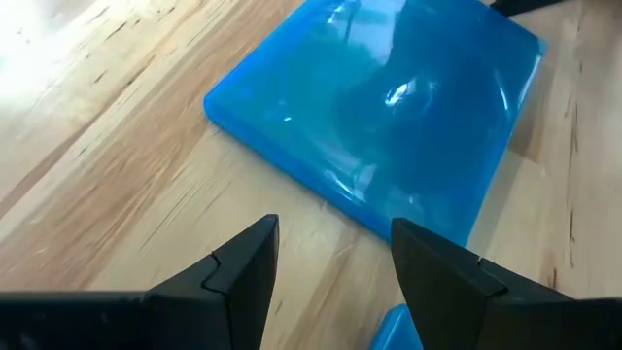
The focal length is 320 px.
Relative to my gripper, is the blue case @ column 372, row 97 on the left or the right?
From what I can see, right.
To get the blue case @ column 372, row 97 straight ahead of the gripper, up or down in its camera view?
That's a move up.
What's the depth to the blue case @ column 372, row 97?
Roughly 161 mm.
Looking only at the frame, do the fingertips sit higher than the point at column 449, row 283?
Yes.
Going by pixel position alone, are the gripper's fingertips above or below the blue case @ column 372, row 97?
In the picture, the gripper's fingertips are below the blue case @ column 372, row 97.
